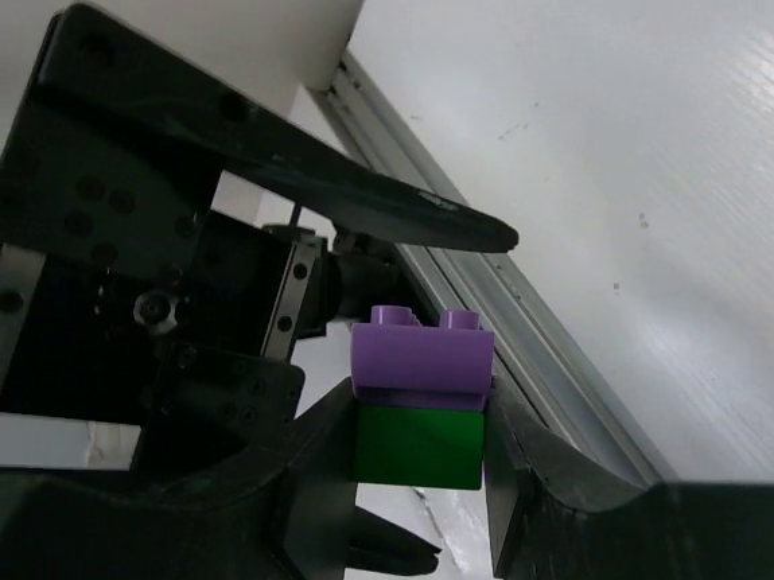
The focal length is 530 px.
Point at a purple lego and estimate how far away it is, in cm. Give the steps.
Position in the image: (408, 364)
Edges: (352, 353), (491, 363)
Apparent size = sqrt((491 - 352)**2 + (363 - 353)**2) = 139 px
Physical size ~ 3.1 cm
Depth = focal length * physical size / apparent size = 530 * 3.1 / 139 = 11.8 cm
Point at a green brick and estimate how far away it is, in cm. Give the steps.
Position in the image: (413, 447)
Edges: (417, 485), (422, 409)
Apparent size = sqrt((422 - 417)**2 + (485 - 409)**2) = 76 px
Physical size ~ 1.8 cm
Depth = focal length * physical size / apparent size = 530 * 1.8 / 76 = 12.6 cm
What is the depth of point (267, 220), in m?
0.693
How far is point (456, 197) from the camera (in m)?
0.423
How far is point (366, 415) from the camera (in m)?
0.125
